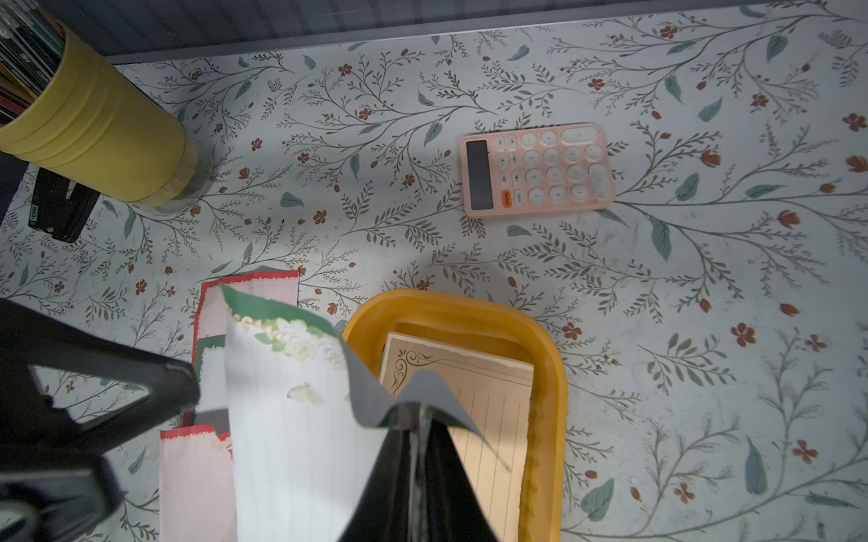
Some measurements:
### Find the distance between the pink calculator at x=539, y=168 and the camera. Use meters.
0.304 m

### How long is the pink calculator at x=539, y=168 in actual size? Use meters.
0.144 m

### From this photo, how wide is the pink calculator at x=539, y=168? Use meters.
0.087 m

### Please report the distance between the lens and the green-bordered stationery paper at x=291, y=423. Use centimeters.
11.7 cm

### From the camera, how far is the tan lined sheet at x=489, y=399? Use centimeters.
25.6 cm

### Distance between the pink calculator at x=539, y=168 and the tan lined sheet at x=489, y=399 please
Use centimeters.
21.0 cm

